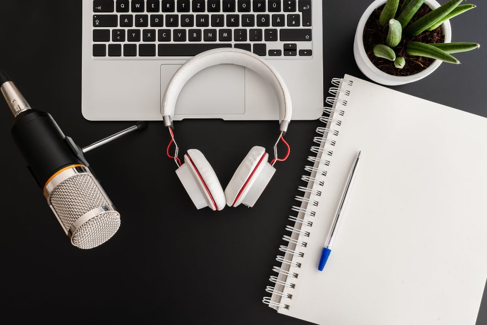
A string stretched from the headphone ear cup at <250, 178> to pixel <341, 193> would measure 12.0 centimeters.
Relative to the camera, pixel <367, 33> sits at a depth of 53.4 centimeters.
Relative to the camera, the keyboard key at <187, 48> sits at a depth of 56.1 centimeters.
